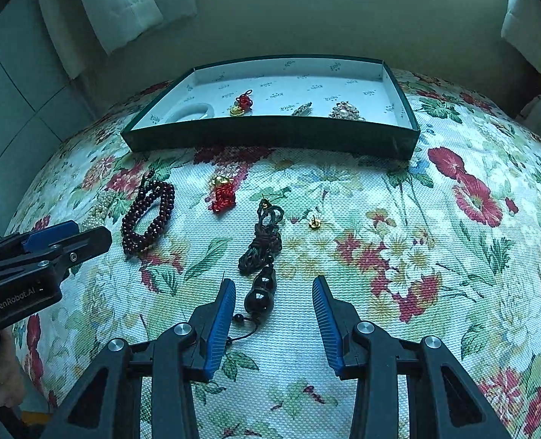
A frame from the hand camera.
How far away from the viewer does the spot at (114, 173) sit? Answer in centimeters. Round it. 25
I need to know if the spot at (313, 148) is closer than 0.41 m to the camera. yes
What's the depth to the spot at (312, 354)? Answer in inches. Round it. 4
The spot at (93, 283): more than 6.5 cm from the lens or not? yes
